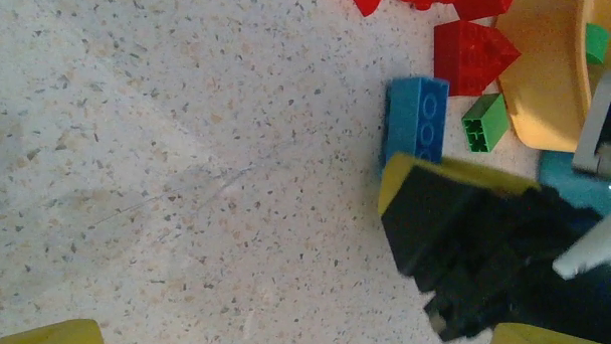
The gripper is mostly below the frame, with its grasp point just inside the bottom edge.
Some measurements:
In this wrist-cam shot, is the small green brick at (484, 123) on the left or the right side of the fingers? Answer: right
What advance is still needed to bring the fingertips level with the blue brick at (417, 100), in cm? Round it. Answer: 16
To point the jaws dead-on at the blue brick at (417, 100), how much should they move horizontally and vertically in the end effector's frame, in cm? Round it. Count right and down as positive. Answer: +7, -2
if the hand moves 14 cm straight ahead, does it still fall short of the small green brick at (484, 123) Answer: yes
